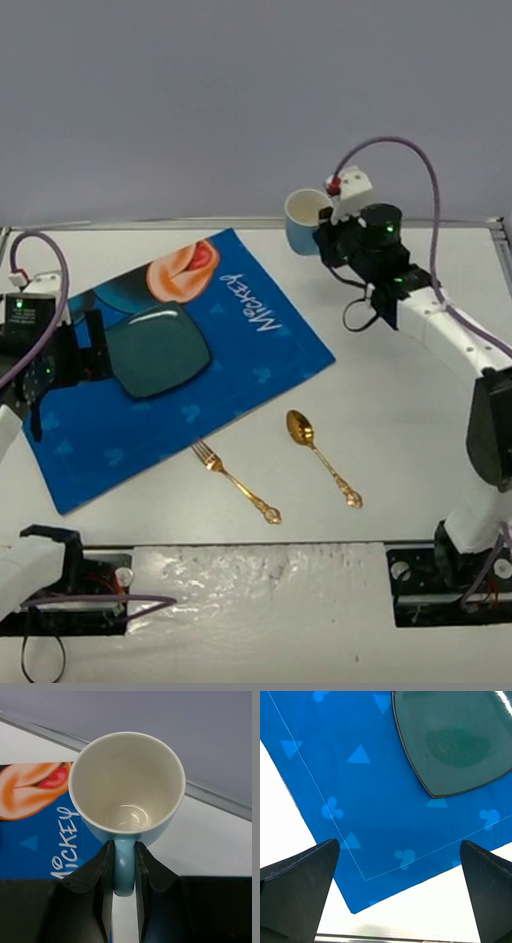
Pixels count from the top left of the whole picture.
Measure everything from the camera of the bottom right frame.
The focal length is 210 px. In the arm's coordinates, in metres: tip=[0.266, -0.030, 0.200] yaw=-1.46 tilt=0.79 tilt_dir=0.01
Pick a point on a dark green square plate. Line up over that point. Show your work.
Dark green square plate: pixel (459, 741)
Going straight down, the gripper lands at: (391, 819)
Offset right in the picture ≈ 0.102 m
Offset up in the picture ≈ 0.121 m
Picture right, in the arm's axes = (cos(yaw), sin(yaw)) = (cos(-1.46), sin(-1.46)) = (0.111, -0.994)
Picture up, in the arm's axes = (-sin(yaw), cos(yaw)) = (0.994, 0.111)
Move = offset right × picture right + offset up × picture up = 0.102 × (0.111, -0.994) + 0.121 × (0.994, 0.111) = (0.132, -0.088) m
Goal = tip + move = (0.266, -0.030) + (0.132, -0.088) = (0.398, -0.118) m
Distance to move = √(0.132² + (-0.088)²) = 0.159 m
Lined up already (within 0.02 m)? 0.159 ≥ 0.02, so no
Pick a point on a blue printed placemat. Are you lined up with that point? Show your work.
Blue printed placemat: pixel (372, 801)
Going straight down, the gripper lands at: (391, 819)
Offset right in the picture ≈ -0.031 m
Offset up in the picture ≈ 0.029 m
Picture right, in the arm's axes = (cos(yaw), sin(yaw)) = (cos(-1.46), sin(-1.46)) = (0.111, -0.994)
Picture up, in the arm's axes = (-sin(yaw), cos(yaw)) = (0.994, 0.111)
Move = offset right × picture right + offset up × picture up = -0.031 × (0.111, -0.994) + 0.029 × (0.994, 0.111) = (0.025, 0.034) m
Goal = tip + move = (0.266, -0.030) + (0.025, 0.034) = (0.291, 0.004) m
Distance to move = √(0.025² + 0.034²) = 0.042 m
Lined up (within 0.02 m)? 0.042 ≥ 0.02, so no
